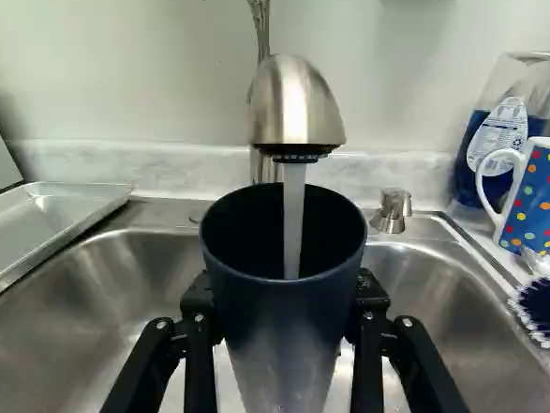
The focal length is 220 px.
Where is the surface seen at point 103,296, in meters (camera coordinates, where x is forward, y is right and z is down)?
(0.337, -0.260, 0.136)

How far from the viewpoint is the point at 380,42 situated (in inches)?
13.30

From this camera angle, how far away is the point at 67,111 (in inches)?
17.08

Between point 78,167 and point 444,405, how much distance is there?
1.989 feet

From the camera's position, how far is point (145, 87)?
402mm

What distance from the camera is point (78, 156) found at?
445mm

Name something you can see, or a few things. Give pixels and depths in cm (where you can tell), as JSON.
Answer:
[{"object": "faucet", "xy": [297, 102]}, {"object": "dark cup", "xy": [288, 338]}, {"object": "sink", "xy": [96, 297], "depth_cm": 32.8}]

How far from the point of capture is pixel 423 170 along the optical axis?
1.267ft

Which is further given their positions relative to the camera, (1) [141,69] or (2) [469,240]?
(1) [141,69]

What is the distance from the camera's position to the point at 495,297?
228mm

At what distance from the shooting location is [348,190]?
0.415m

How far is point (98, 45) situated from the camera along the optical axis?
0.379m

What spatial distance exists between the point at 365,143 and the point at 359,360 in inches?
14.96

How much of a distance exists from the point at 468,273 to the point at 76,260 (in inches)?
20.35

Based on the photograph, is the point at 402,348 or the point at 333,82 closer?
the point at 402,348

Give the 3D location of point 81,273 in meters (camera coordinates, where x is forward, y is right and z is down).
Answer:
(0.313, -0.271, 0.094)

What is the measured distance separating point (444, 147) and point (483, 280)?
0.245 m

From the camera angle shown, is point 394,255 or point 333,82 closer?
point 394,255
